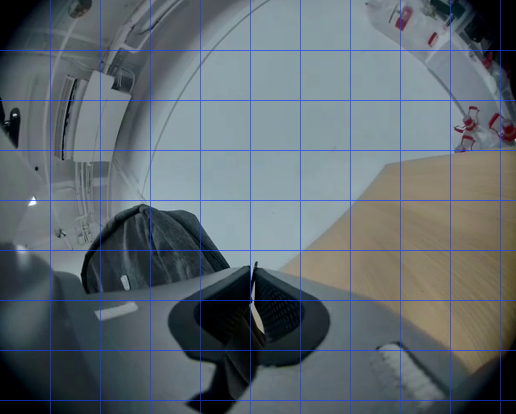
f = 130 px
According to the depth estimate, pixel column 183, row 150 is 0.755 metres from the camera.
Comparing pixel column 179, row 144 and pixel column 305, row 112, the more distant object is pixel column 179, row 144.
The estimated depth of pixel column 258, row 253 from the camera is 0.757 metres.
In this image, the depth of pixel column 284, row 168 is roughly 0.604 metres.
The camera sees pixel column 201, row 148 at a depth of 0.714 metres.
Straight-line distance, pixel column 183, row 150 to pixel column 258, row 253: 0.837 metres.
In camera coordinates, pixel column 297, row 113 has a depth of 0.518 metres.
